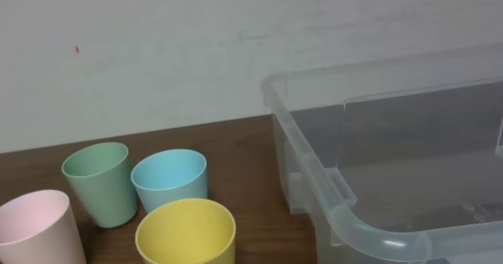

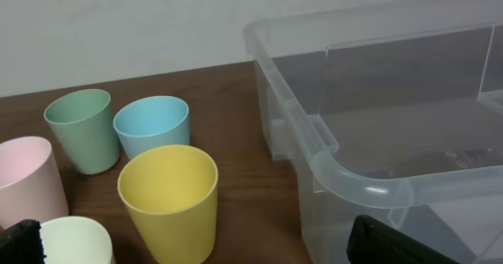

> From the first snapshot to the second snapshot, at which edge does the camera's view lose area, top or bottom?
top
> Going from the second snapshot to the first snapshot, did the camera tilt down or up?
up
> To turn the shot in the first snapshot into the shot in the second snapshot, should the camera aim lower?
yes
